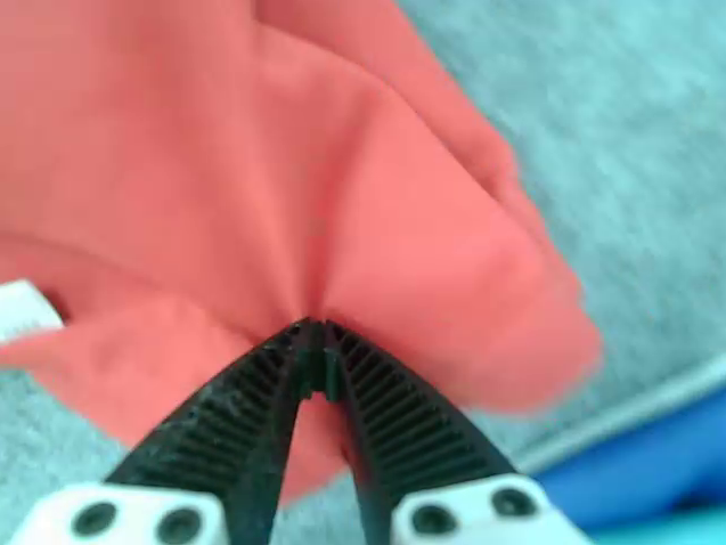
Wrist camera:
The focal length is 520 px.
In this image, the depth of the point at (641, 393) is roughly 7 inches.
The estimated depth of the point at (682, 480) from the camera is 6 inches.
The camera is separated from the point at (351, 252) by 6 inches.
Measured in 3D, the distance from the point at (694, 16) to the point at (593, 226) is 2 inches.
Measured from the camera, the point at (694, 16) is 5 inches away.
